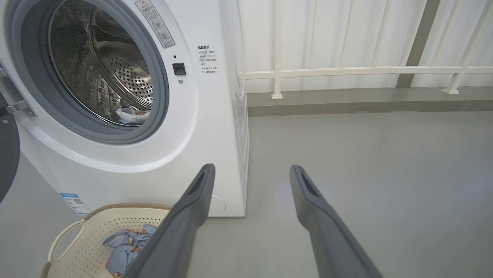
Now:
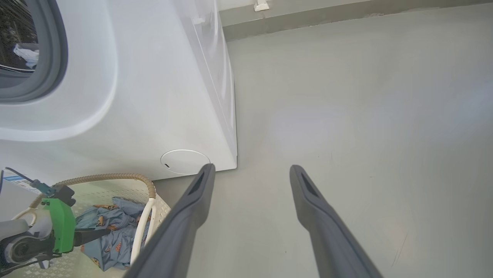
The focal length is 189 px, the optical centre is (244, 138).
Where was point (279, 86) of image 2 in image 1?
[285, 157]
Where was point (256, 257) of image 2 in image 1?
out of view
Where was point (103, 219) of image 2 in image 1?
[133, 240]
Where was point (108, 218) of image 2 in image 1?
[136, 240]
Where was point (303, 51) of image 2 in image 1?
[306, 133]
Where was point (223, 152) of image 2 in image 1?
[237, 199]
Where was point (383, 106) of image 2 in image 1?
[365, 185]
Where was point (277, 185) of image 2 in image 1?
[275, 236]
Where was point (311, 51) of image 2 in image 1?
[312, 134]
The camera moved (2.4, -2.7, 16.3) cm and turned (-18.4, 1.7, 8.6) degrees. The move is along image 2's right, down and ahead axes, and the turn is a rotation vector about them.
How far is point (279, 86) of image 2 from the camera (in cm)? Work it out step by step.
Match in image 1: (285, 157)
Lens distortion: small
With the camera's turn undone = (285, 157) rotated by (18.4, -1.7, -8.6) degrees = (278, 90)
Parallax in y = 90 - 86 = 4 px, too small to triangulate
Estimated depth ≈ 64.6 cm
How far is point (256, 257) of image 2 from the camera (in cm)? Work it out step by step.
Match in image 1: out of view, so can't triangulate
Estimated depth ≈ 36.4 cm
